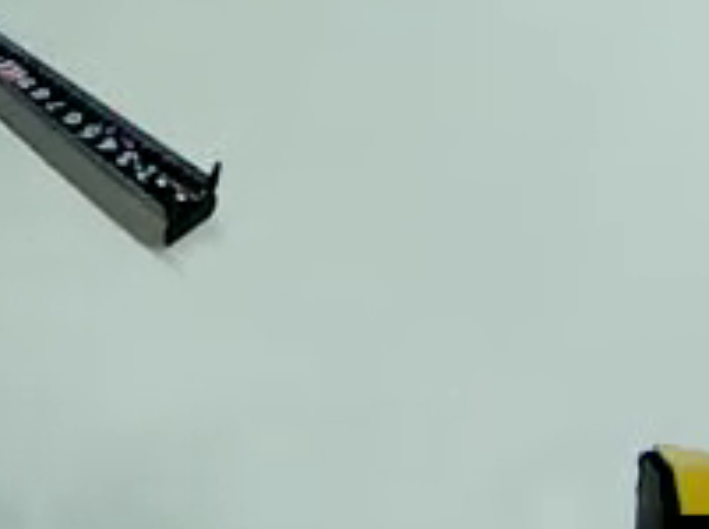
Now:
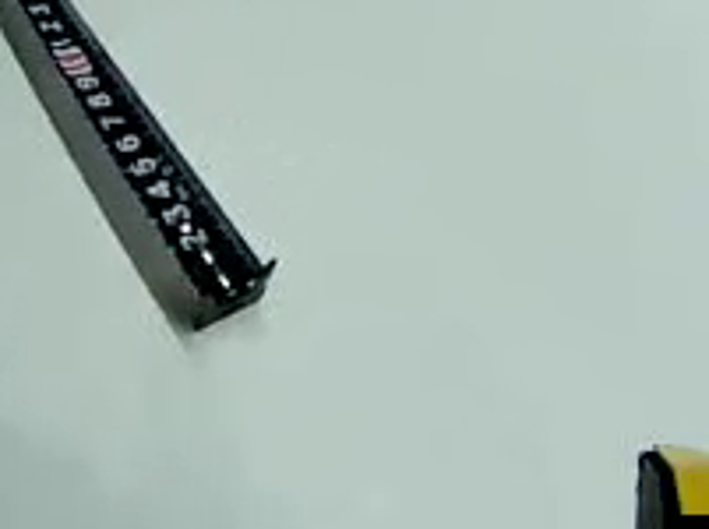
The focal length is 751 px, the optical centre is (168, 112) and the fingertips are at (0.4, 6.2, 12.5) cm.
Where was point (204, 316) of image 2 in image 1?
[172, 231]
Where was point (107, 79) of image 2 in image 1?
[42, 77]
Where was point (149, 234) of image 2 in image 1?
[109, 179]
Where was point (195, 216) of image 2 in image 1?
[143, 157]
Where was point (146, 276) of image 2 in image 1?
[111, 213]
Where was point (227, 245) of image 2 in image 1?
[176, 169]
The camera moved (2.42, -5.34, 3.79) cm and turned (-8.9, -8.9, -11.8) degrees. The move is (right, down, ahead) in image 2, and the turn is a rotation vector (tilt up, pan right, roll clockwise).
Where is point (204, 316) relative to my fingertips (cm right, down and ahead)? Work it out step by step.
In image 1: (172, 231)
Lens distortion: small
Corrected for the turn = (172, 231) rotated by (8.9, 8.9, 11.8) degrees = (276, 125)
Parallax in y = 125 - 316 = -191 px
Pixels from centre = 125 - 112 = 13 px
Depth = (focal length * move down - pixels from centre * move ahead) / parallax = (751 * (-5.34) - 13 * 3.79) / (-191) = (-4010.34 - 49.27) / (-191) = -4059.61 / (-191) = 21.3 cm
Right of the camera: about 1.0 cm
Down from the camera: about 6.0 cm
From the fingertips = (right, down, depth) - fingertips = (1.0, 6.0, 21.3) - (0.4, 6.2, 12.5) = (0.6, -0.2, 8.8) cm
Between the fingers? no
